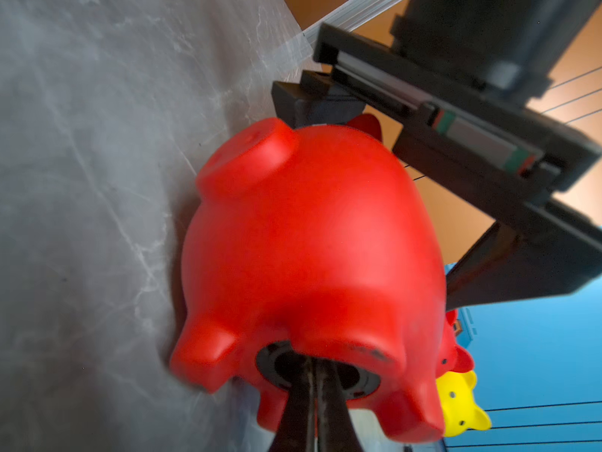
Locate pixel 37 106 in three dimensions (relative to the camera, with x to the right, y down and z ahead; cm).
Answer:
(-8.1, -3.4, 8.2)

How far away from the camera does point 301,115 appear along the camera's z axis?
4.80 inches

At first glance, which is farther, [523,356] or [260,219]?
[523,356]

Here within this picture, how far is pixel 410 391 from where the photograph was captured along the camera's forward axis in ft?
0.284

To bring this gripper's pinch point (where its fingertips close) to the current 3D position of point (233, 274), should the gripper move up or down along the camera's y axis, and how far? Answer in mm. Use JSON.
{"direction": "up", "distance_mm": 35}

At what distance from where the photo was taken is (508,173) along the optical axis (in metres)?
0.069

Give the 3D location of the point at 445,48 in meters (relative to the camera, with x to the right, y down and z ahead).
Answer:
(0.045, -0.051, 0.074)

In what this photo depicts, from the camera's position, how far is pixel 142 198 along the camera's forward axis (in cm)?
10.4

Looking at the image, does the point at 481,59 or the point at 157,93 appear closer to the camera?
the point at 481,59

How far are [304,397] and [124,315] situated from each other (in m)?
0.063

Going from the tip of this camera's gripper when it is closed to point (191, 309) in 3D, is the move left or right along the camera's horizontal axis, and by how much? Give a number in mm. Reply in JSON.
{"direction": "left", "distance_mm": 43}

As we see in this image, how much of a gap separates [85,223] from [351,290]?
85 mm

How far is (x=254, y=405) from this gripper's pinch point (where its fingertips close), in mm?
50

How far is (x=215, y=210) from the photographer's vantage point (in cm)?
8.6

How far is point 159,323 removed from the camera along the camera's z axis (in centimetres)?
9.6

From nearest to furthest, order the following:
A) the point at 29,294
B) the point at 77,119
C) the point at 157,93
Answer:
the point at 29,294
the point at 77,119
the point at 157,93

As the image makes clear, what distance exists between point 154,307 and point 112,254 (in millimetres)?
22

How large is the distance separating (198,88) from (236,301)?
133 millimetres

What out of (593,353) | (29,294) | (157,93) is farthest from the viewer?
(593,353)

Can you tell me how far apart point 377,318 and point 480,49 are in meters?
0.078

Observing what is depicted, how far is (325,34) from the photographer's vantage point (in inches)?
3.77

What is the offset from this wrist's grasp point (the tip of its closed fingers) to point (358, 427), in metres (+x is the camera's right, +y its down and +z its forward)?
(0.043, 0.112, 0.121)

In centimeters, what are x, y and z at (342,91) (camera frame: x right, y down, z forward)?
(2.2, -6.7, 13.2)

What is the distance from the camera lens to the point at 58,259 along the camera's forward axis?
7.6cm

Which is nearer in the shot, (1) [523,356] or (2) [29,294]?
(2) [29,294]

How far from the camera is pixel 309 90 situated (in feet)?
0.416
